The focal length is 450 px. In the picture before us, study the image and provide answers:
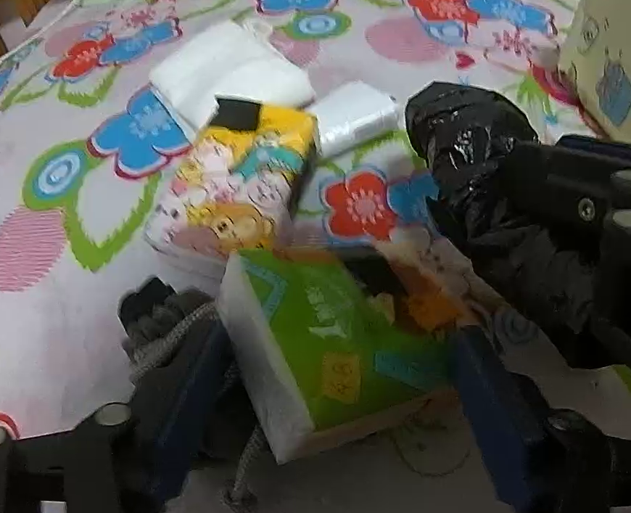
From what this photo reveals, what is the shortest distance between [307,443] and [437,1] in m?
0.331

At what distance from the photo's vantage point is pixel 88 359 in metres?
0.164

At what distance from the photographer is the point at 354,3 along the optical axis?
0.305 meters

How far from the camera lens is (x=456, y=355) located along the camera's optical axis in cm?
10.9

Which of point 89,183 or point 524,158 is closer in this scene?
point 524,158

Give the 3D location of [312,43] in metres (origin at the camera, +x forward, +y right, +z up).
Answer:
(0.275, -0.003, 0.142)

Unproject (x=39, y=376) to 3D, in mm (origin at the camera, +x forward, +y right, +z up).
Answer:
(160, -118, -54)

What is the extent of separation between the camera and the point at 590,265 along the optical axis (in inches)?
3.50

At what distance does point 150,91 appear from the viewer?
26.3cm

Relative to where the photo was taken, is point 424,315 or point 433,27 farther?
point 433,27

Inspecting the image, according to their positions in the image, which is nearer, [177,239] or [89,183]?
[177,239]

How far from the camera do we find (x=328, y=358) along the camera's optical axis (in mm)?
104

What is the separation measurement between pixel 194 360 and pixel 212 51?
198mm

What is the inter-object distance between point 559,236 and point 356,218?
10.2 centimetres

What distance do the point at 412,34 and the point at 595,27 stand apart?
0.131 metres

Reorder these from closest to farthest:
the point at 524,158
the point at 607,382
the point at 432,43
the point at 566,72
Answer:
the point at 524,158 < the point at 607,382 < the point at 566,72 < the point at 432,43

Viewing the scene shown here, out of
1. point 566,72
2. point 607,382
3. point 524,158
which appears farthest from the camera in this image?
point 566,72

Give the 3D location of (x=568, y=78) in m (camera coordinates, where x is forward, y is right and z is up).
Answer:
(0.211, 0.146, 0.100)

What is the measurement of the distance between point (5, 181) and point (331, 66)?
222 millimetres

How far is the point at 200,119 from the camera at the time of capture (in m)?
0.210

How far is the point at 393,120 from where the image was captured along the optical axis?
0.205 m

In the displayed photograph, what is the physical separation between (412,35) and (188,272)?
21.4 cm

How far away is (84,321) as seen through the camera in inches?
6.85
